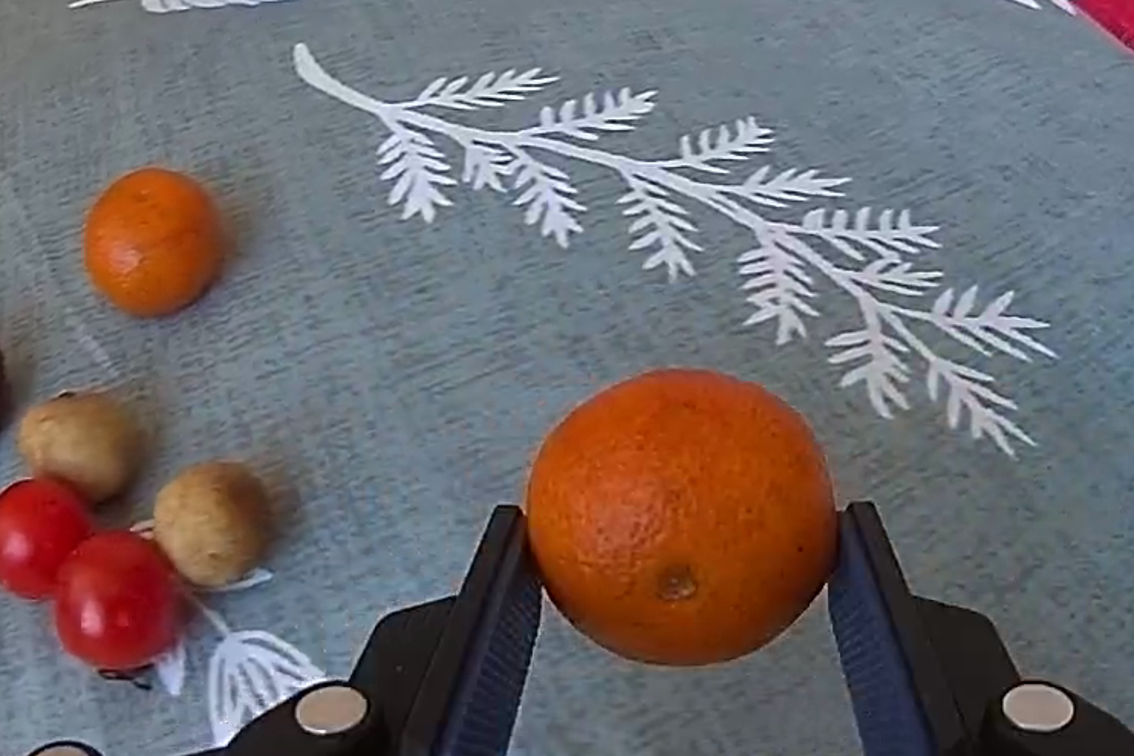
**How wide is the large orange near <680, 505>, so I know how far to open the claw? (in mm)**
about 37 millimeters

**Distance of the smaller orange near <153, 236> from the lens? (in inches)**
about 8 inches

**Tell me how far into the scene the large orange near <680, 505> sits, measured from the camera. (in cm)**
about 11 centimeters

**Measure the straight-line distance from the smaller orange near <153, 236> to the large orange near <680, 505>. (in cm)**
about 18 centimeters

